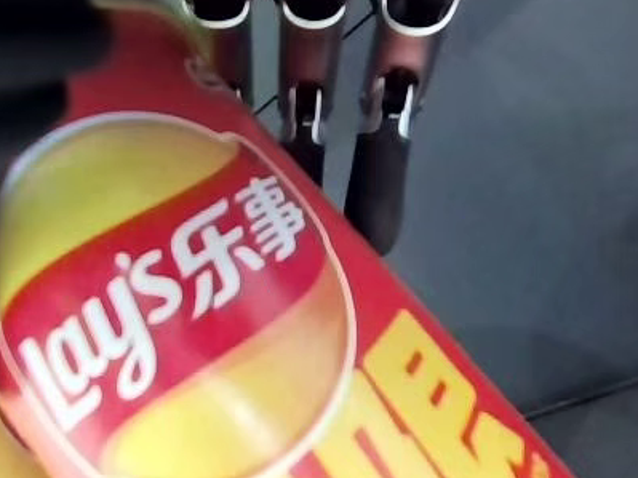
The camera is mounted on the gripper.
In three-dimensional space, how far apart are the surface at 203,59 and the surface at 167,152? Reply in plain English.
Measured point to point, the surface at 203,59 and the surface at 167,152 are 26 millimeters apart.

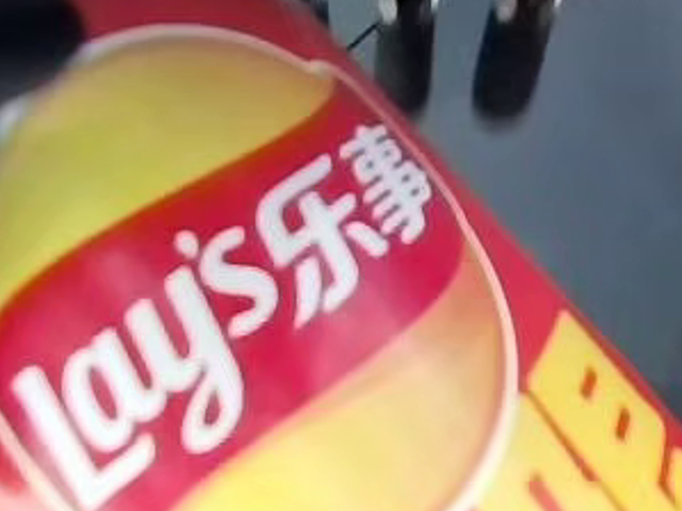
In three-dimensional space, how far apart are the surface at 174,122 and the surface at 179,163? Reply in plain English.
Measured point to point, the surface at 174,122 and the surface at 179,163 are 4 millimeters apart.

